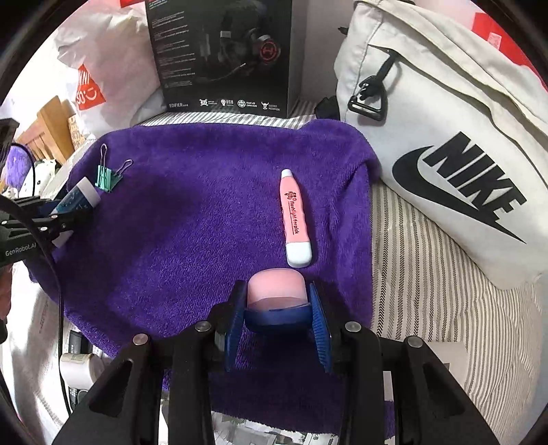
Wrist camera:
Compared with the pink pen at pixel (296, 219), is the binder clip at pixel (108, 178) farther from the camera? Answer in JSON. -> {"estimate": true}
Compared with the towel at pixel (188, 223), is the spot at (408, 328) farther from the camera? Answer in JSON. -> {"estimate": false}
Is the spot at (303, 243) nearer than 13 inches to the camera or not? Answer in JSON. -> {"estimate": true}
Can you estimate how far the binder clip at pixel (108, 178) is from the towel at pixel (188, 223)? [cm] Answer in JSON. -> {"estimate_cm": 13.1}
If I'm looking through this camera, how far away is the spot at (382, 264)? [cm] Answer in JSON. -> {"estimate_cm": 14.8}
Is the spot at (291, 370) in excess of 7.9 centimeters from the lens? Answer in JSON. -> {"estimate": true}
